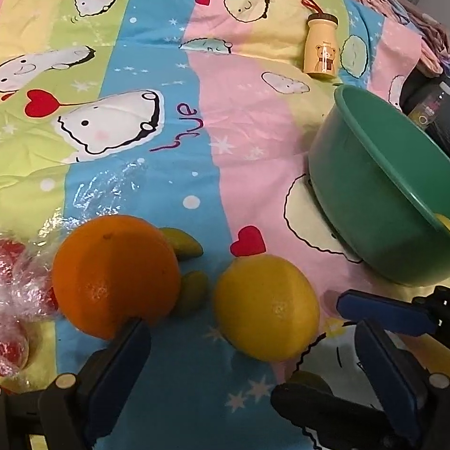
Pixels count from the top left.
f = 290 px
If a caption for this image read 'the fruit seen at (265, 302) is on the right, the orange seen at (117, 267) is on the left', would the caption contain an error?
No.

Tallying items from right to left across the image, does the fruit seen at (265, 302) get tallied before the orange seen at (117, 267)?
Yes.

